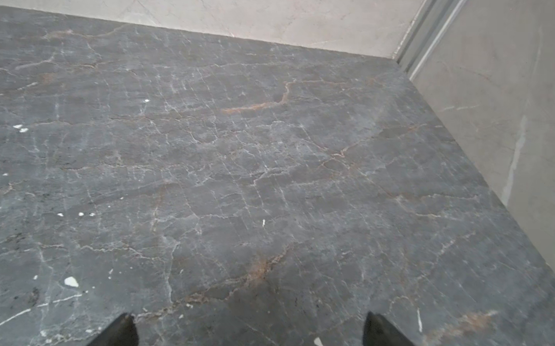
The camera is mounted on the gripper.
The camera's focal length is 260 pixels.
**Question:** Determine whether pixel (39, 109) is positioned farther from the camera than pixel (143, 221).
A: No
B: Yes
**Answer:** B

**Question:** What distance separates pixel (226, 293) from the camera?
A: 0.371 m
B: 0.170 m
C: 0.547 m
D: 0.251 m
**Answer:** B

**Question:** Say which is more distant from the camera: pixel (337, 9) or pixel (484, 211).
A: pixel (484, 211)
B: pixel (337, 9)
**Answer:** B

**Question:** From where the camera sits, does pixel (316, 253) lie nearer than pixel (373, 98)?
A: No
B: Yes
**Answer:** B

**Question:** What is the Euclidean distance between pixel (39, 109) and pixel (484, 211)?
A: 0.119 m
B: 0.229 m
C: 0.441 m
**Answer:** C

